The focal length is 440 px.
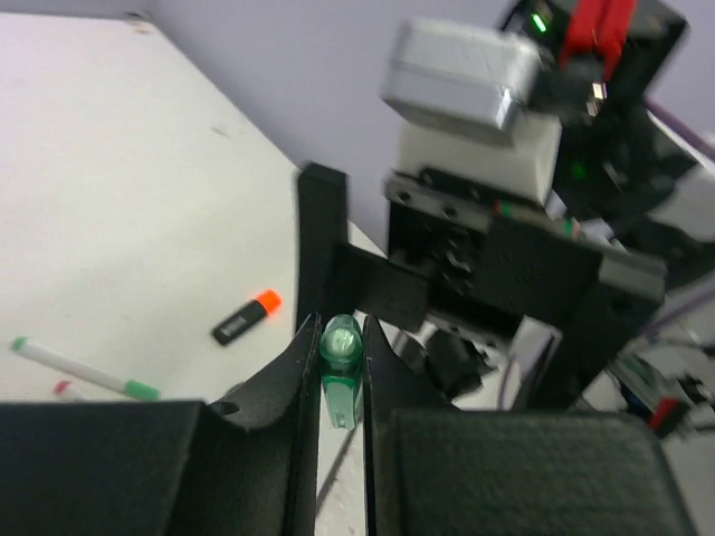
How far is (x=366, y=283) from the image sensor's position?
0.747 feet

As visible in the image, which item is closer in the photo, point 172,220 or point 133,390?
point 133,390

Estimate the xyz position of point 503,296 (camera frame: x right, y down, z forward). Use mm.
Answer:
(59, 11, 184)

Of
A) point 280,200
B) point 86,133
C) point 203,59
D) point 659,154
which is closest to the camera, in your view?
point 659,154

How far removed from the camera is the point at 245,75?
0.817 meters

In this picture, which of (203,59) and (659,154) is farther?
(203,59)

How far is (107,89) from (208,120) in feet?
0.502

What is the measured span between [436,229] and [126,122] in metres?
0.570

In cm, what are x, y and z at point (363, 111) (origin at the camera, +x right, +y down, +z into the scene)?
(-0.2, -28.4, 77.1)

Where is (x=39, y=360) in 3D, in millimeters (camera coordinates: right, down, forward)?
(-273, 74, 361)

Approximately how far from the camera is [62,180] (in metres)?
0.478

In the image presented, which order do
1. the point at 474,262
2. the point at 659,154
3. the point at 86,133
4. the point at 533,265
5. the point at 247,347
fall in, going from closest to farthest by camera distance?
the point at 533,265, the point at 474,262, the point at 659,154, the point at 247,347, the point at 86,133

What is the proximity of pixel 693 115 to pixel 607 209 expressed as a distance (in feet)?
1.689

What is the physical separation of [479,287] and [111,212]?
1.519 feet

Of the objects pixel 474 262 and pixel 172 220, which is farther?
pixel 172 220

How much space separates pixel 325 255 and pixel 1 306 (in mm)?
346

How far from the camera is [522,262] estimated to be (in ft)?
0.551

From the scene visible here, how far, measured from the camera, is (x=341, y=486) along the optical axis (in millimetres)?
469

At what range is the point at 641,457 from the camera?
3.4 cm

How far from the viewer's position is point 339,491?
0.463 m

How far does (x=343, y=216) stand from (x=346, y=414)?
0.274ft

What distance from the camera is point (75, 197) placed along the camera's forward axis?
47.8 centimetres

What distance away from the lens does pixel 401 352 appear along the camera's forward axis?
683mm
